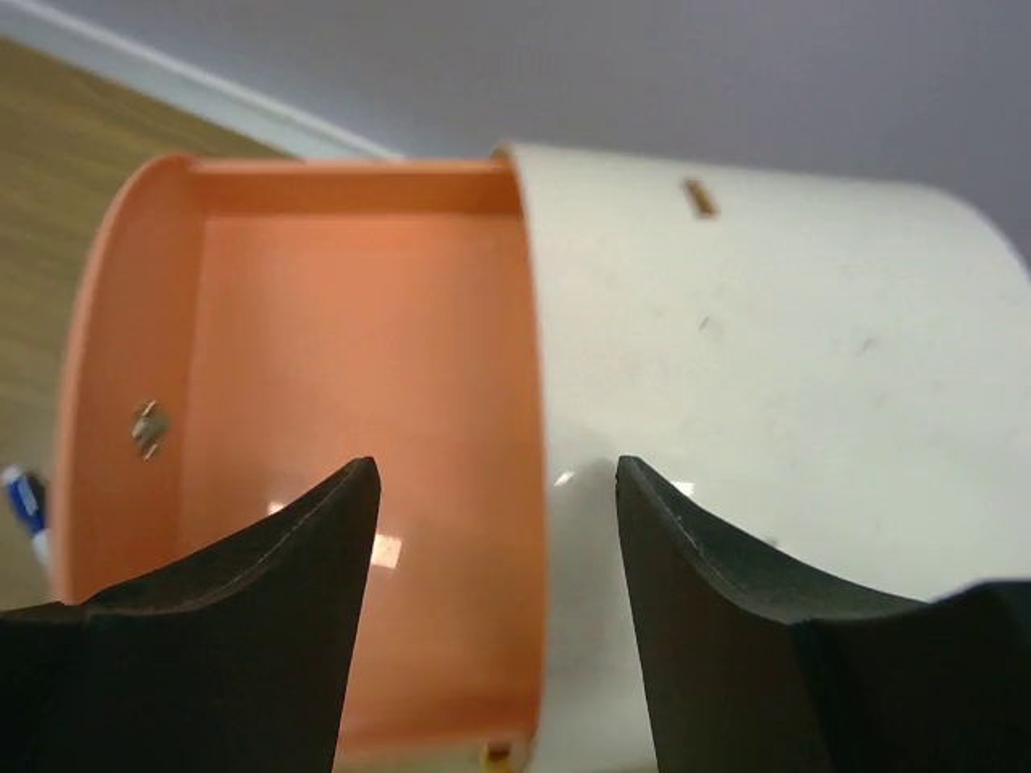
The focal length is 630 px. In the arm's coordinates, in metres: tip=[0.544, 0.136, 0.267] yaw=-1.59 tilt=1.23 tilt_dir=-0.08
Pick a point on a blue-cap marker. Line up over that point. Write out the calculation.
Blue-cap marker: pixel (26, 495)
Spot straight below the gripper: (470, 515)
Error right in the image ≈ -0.234 m
Error up in the image ≈ 0.036 m
Image right, in the arm's axes = (cos(yaw), sin(yaw)) = (cos(-1.59), sin(-1.59)) = (-0.019, -1.000)
Image up, in the arm's axes = (-sin(yaw), cos(yaw)) = (1.000, -0.019)
Move = error right · image right + error up · image up = -0.234 · (-0.019, -1.000) + 0.036 · (1.000, -0.019) = (0.040, 0.233) m
Goal = tip + move = (0.544, 0.136) + (0.040, 0.233) = (0.584, 0.369) m
Distance to move = √(0.040² + 0.233²) = 0.236 m
Lined up before moving (within 0.02 m)? 0.236 ≥ 0.02, so no
